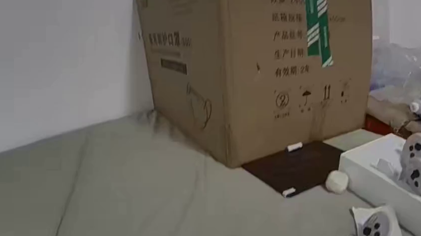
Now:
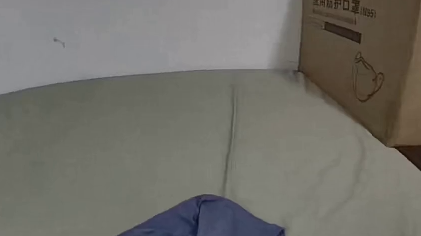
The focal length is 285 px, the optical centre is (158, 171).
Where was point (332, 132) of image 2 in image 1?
[168, 172]
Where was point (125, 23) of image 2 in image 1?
out of view
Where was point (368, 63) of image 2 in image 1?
[198, 91]
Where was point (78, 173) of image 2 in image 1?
out of view
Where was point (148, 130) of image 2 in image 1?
out of view
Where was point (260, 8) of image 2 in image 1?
[103, 60]
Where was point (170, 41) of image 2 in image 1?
[24, 113]
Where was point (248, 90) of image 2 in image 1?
[96, 146]
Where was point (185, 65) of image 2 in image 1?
[44, 132]
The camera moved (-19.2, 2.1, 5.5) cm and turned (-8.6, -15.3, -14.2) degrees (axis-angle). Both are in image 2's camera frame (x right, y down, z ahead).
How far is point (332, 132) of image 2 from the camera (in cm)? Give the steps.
In image 1: (168, 172)
Lens distortion: too large to triangulate
Depth by eye: about 57.4 cm
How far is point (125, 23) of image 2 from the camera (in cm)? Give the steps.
In image 1: out of view, so can't triangulate
Depth by eye: about 94.0 cm
